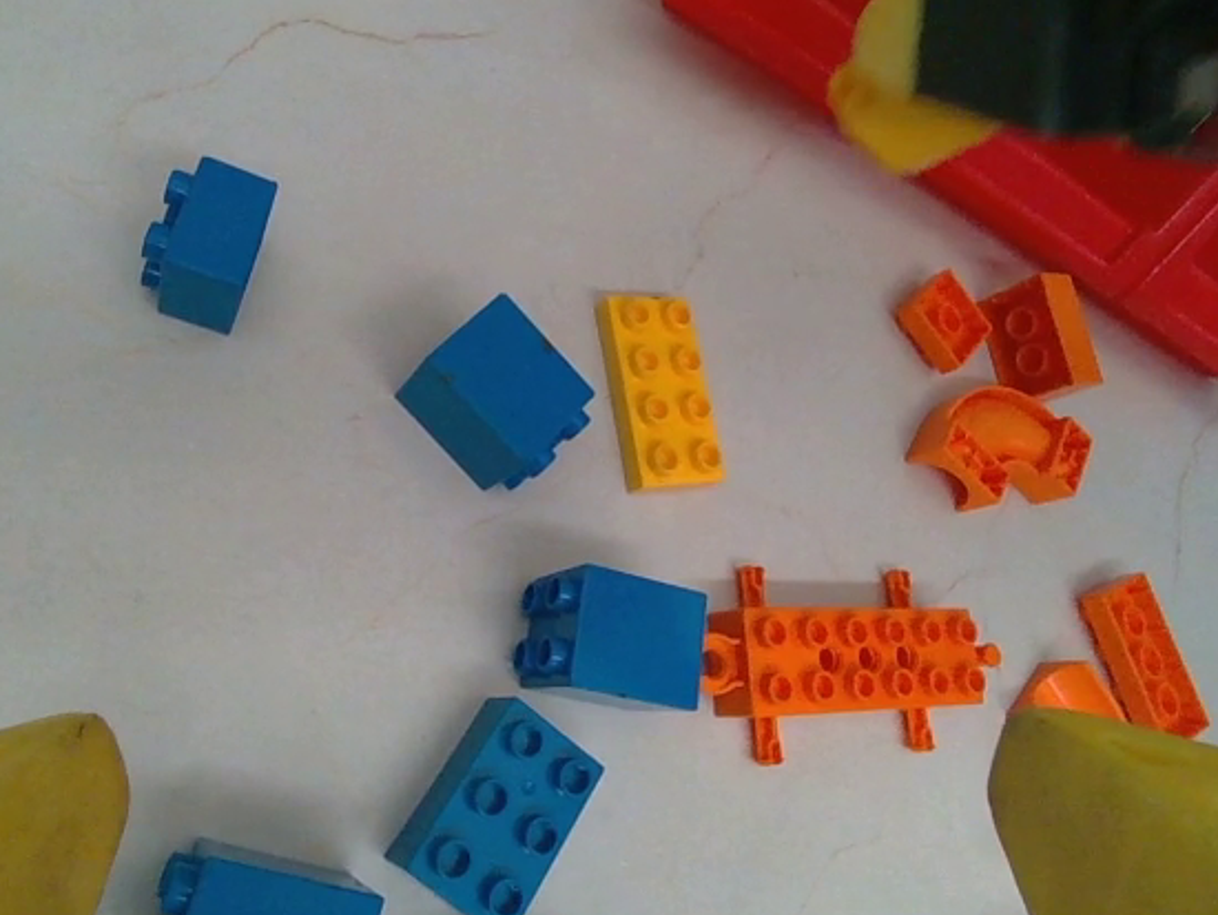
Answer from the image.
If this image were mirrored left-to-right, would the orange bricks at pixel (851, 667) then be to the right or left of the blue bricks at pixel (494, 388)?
left
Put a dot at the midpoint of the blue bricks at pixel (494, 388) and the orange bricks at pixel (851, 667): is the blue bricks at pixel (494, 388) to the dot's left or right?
left
